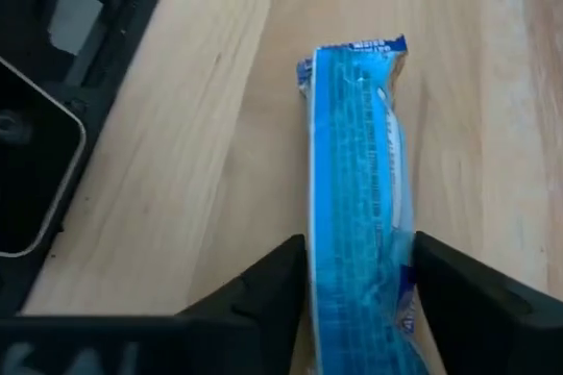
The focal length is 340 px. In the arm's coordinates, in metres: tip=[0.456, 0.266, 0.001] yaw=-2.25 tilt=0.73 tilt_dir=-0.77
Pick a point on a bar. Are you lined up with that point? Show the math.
Bar: at (358, 156)
Spot straight below the gripper: (358, 246)
Gap right in the image ≈ -0.005 m
Gap up in the image ≈ 0.016 m
Image right, in the arm's axes = (cos(yaw), sin(yaw)) = (cos(-2.25), sin(-2.25)) = (-0.628, -0.778)
Image up, in the arm's axes = (-sin(yaw), cos(yaw)) = (0.778, -0.628)
Move = gap right × image right + gap up × image up = -0.005 × (-0.628, -0.778) + 0.016 × (0.778, -0.628) = (0.016, -0.006) m
Target = tip + move = (0.456, 0.266) + (0.016, -0.006) = (0.472, 0.260) m
Length of the move = √(0.016² + (-0.006)²) = 0.017 m
Lined up (within 0.02 m)? 0.017 < 0.02, so yes
